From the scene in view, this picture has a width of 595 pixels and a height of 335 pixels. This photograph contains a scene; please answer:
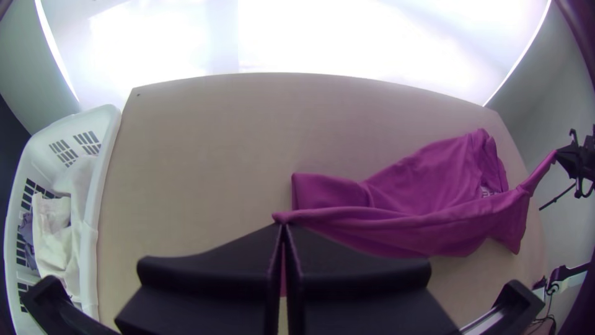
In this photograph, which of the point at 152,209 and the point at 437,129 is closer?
the point at 152,209

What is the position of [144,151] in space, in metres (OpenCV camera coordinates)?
(-0.198, -0.030, 0.261)

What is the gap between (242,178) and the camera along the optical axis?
0.260 metres

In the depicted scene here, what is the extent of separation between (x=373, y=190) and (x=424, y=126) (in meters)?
0.237

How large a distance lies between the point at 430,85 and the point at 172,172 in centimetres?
94.4

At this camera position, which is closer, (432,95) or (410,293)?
(410,293)

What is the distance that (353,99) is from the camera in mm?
356

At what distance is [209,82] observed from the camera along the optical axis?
0.337 meters

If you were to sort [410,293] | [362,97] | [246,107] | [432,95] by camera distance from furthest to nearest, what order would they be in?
1. [432,95]
2. [362,97]
3. [246,107]
4. [410,293]

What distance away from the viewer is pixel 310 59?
574mm

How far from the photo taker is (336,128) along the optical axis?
0.316m

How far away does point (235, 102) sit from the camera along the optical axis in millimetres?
318

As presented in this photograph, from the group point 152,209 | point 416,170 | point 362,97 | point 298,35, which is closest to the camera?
point 152,209

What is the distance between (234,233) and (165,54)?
527mm

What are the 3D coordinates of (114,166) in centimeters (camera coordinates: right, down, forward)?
(-24.6, -0.8, 24.3)

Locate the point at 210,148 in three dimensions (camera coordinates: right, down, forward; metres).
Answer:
(-0.097, -0.031, 0.275)

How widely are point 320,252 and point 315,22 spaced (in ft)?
1.938

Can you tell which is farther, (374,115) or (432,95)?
(432,95)

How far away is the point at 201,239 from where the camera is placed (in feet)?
0.717

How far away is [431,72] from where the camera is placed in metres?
0.623

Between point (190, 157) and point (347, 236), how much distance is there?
216mm

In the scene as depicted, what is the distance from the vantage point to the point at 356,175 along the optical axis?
0.281 m

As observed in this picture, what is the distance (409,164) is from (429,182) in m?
0.043
